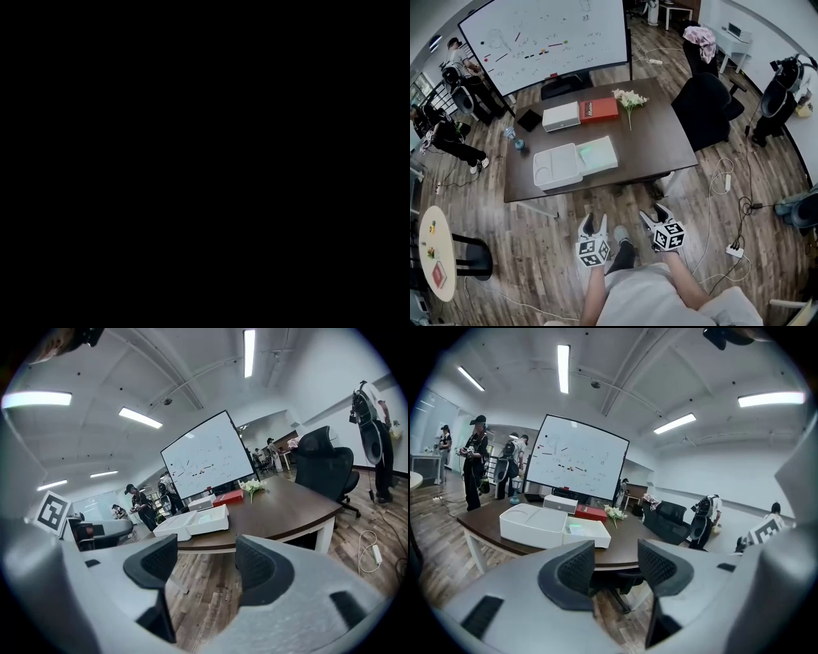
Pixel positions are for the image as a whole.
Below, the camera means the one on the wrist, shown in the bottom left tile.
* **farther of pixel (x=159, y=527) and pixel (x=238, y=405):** pixel (x=238, y=405)
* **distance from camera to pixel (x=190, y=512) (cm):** 64.3
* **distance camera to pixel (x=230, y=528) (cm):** 41.4
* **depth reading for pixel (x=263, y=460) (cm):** 397.4
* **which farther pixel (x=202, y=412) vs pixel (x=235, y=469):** pixel (x=202, y=412)
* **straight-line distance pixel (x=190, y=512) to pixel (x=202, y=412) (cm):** 365.8
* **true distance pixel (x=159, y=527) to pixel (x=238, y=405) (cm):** 385.3
